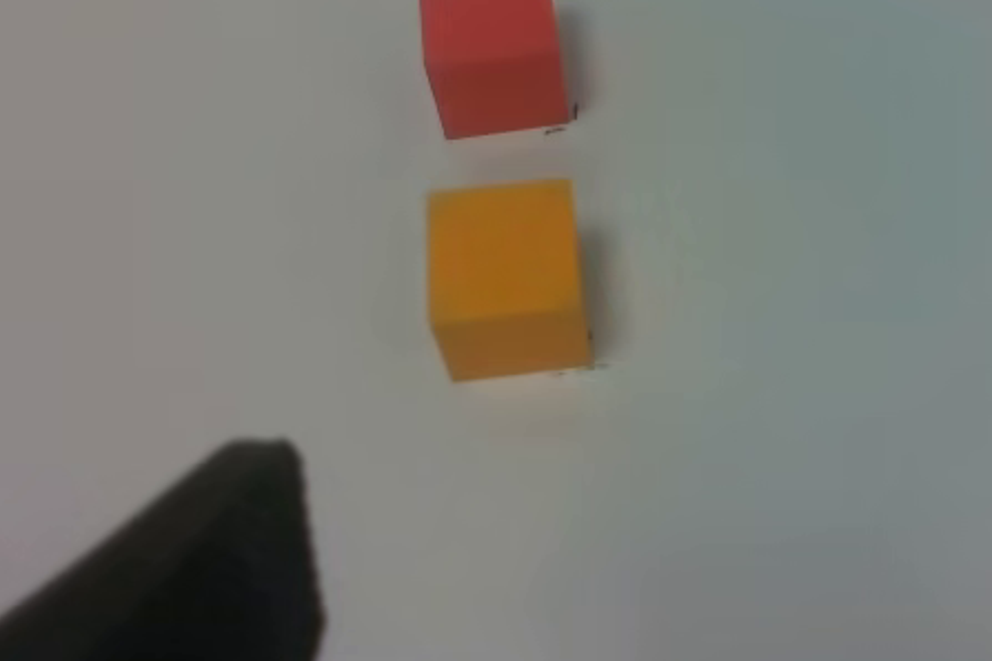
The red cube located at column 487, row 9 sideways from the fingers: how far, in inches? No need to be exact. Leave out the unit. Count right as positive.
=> -3
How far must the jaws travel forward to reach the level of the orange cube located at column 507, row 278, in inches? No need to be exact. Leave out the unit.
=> 8
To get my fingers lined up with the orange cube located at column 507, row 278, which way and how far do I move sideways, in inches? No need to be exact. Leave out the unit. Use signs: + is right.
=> -2
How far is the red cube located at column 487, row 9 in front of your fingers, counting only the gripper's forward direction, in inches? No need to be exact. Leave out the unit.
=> 11
